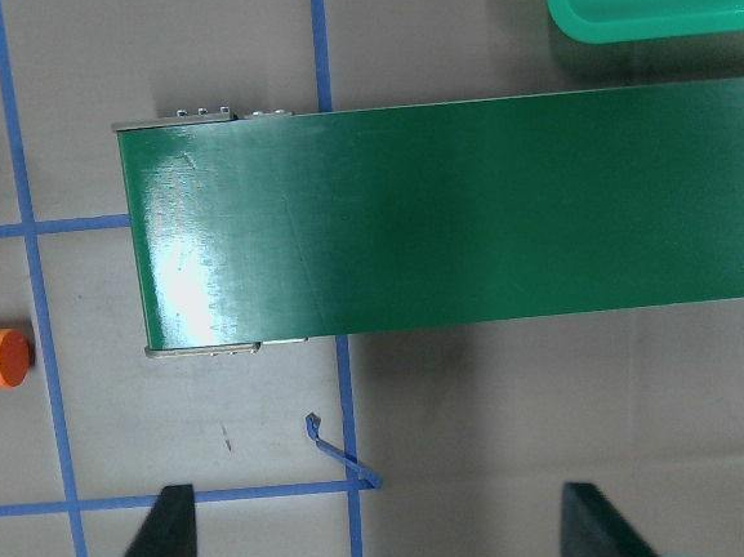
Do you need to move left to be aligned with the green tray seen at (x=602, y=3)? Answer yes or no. no
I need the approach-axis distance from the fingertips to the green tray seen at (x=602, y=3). around 31.2 cm
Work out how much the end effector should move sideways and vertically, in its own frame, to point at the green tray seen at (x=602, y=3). right: 18.9 cm, up: 23.1 cm
